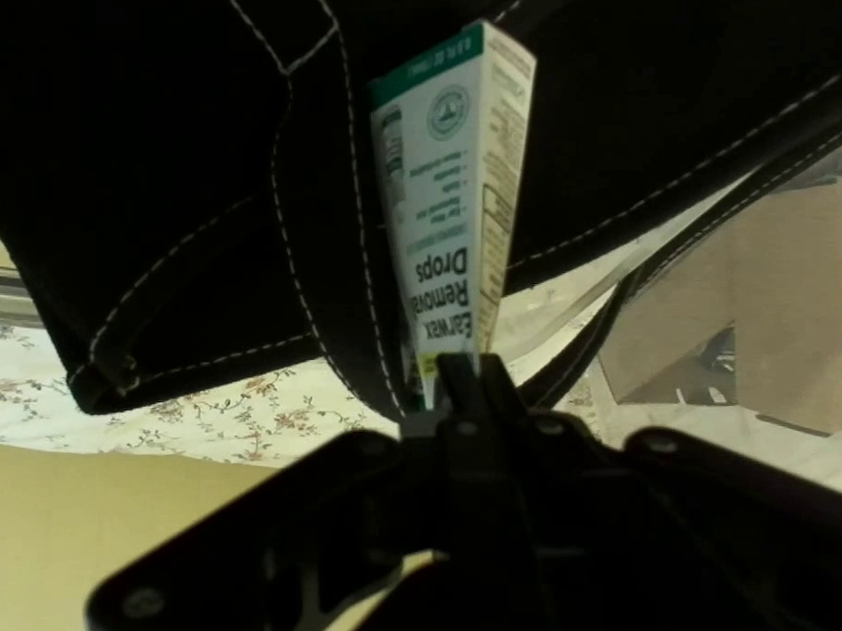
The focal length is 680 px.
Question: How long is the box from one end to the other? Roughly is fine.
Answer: Approx. 83 mm.

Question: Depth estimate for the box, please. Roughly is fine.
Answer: Approx. 162 mm.

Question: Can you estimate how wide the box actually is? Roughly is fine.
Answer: Approx. 35 mm.

